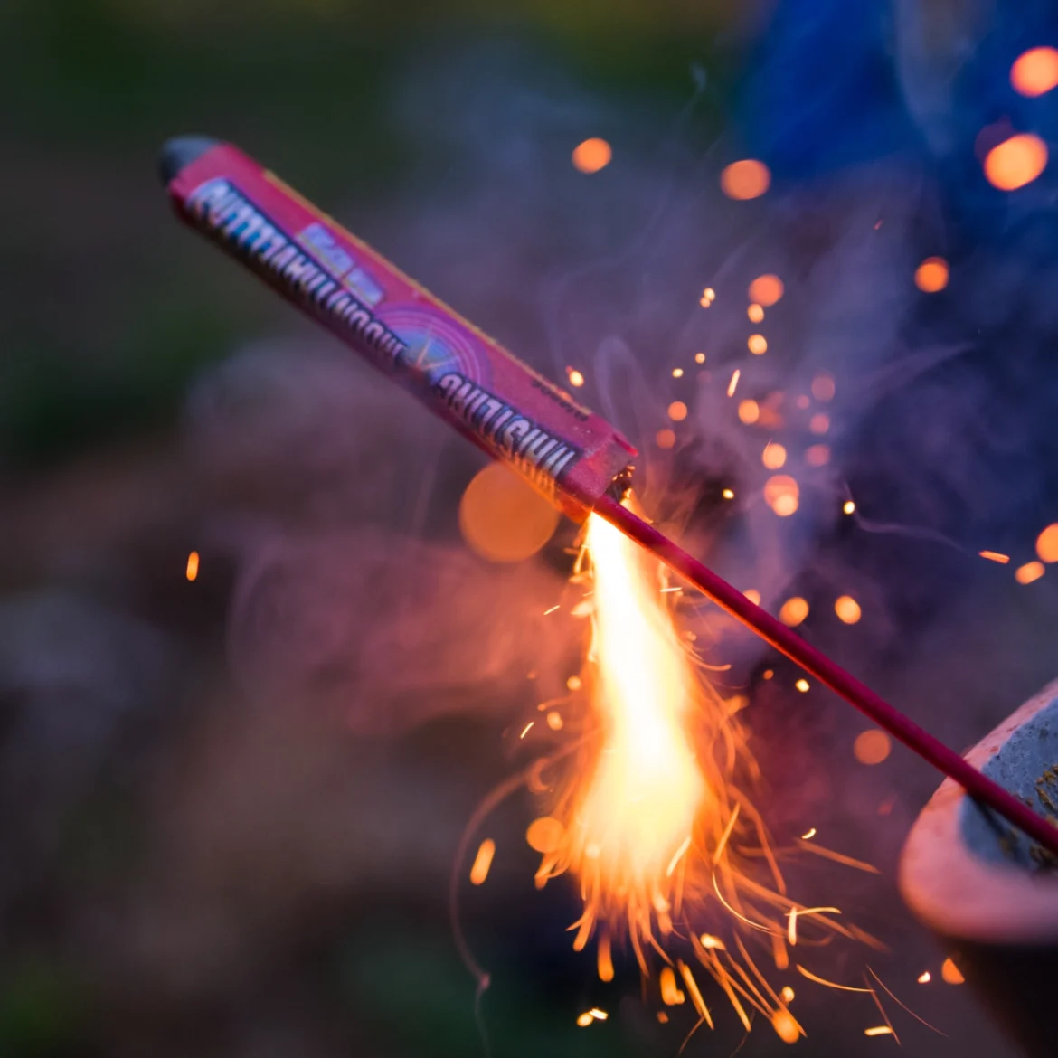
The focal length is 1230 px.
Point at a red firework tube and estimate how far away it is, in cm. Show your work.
Position in the image: (396, 324)
Endpoints: (164, 149), (609, 486)
Size in pixels = √((609 - 164)² + (486 - 149)²) = 558 px
Real size ≈ 10.5 cm
Distance from the camera = focal length × real size / size in pixels = 1230 × 10.5 / 558 = 23.1 cm
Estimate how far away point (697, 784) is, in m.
0.27
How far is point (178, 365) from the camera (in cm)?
28.3
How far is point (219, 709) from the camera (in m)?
0.28
